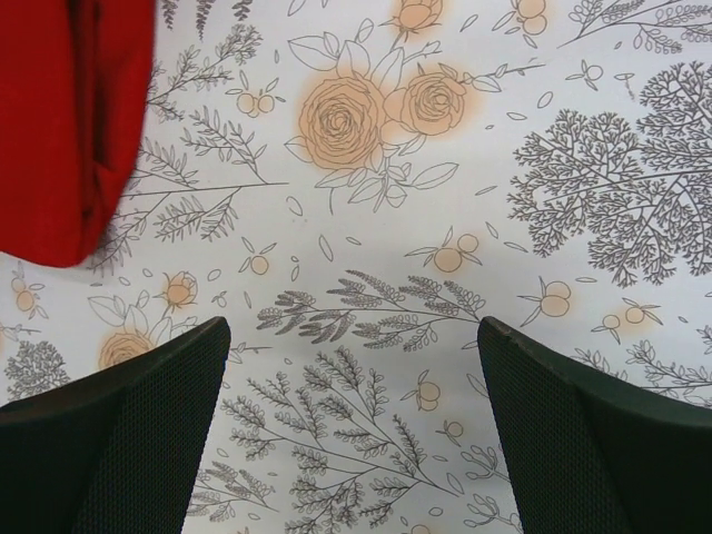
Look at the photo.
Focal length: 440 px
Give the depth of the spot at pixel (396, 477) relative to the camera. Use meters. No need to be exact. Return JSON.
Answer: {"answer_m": 0.20}
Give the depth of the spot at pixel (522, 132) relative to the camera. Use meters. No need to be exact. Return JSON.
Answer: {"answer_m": 0.18}
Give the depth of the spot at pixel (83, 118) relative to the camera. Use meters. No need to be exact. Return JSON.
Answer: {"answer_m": 0.22}
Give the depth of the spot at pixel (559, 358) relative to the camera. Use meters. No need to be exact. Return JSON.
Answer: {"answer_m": 0.11}
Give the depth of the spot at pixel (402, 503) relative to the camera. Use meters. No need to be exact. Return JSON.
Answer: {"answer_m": 0.20}
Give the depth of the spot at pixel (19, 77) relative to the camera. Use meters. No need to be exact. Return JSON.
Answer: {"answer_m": 0.22}
